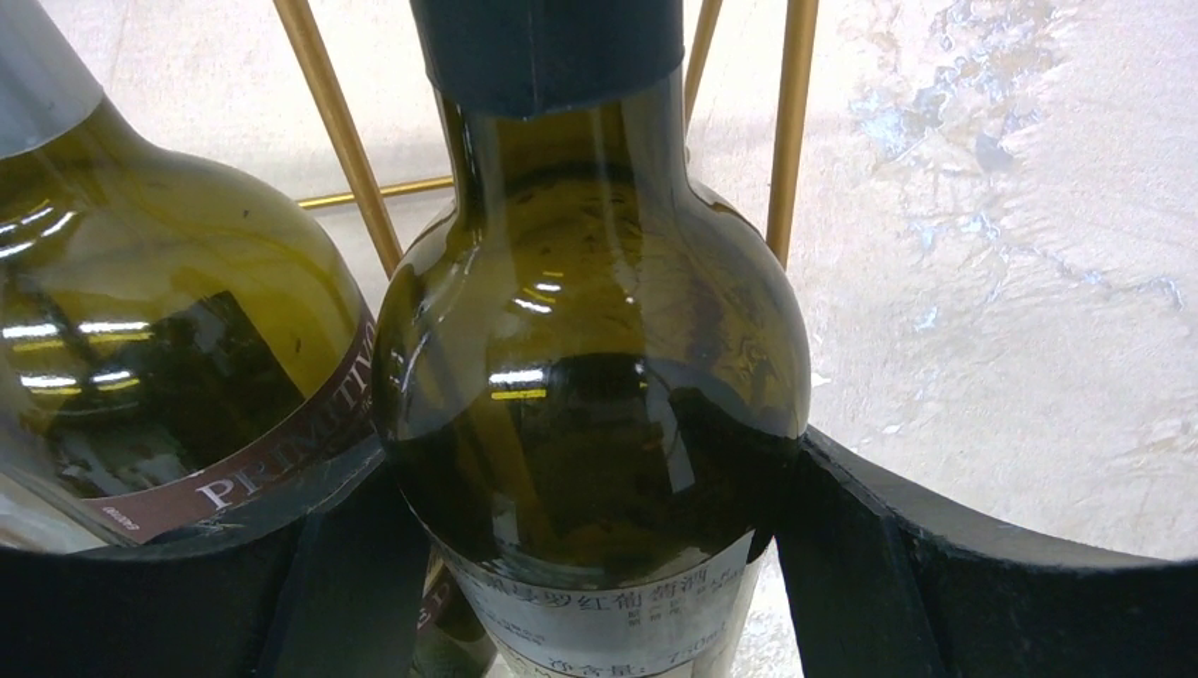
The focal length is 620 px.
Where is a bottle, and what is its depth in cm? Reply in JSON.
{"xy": [594, 353], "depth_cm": 7.8}
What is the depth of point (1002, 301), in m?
0.274
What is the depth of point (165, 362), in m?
0.105
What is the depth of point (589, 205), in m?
0.073
